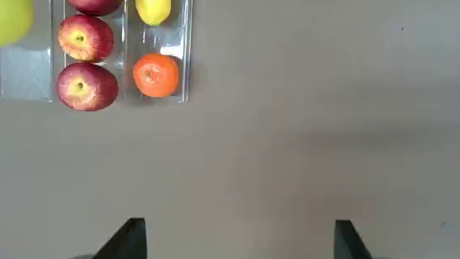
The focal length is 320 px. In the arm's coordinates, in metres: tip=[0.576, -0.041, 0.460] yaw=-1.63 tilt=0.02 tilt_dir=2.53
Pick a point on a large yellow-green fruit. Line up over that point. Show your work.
Large yellow-green fruit: at (12, 2)
Spot straight below the gripper: (261, 111)
Gap right in the picture ≈ -0.306 m
Gap up in the picture ≈ 0.161 m
Picture right, in the arm's axes = (cos(yaw), sin(yaw)) = (cos(-1.63), sin(-1.63)) = (-0.059, -0.998)
Picture up, in the arm's axes = (-sin(yaw), cos(yaw)) = (0.998, -0.059)
Move = gap right × picture right + gap up × picture up = -0.306 × (-0.059, -0.998) + 0.161 × (0.998, -0.059) = (0.179, 0.296) m
Goal = tip + move = (0.576, -0.041) + (0.179, 0.296) = (0.755, 0.255) m
Distance to move = √(0.179² + 0.296²) = 0.346 m
Lined up already (within 0.02 m)? 0.346 ≥ 0.02, so no
